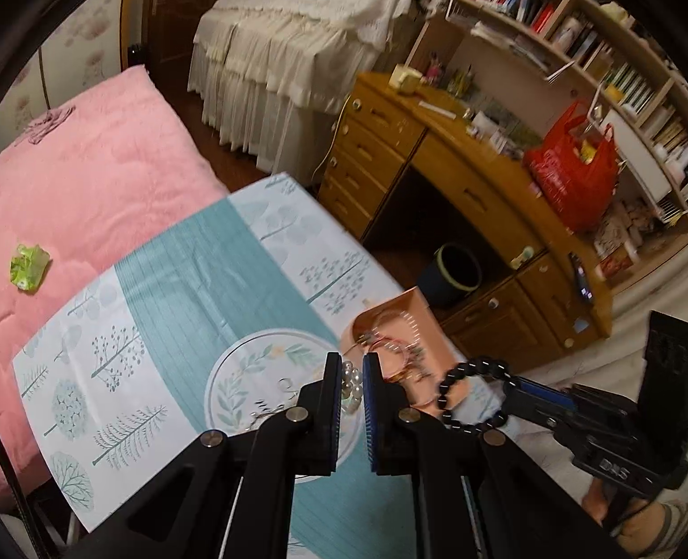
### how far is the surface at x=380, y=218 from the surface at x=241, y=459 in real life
1101 mm

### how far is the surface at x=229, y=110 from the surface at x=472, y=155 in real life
1255 mm

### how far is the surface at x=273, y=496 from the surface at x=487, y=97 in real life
1363 mm

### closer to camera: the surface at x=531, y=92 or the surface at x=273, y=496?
the surface at x=273, y=496

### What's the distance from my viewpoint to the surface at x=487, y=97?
890 mm

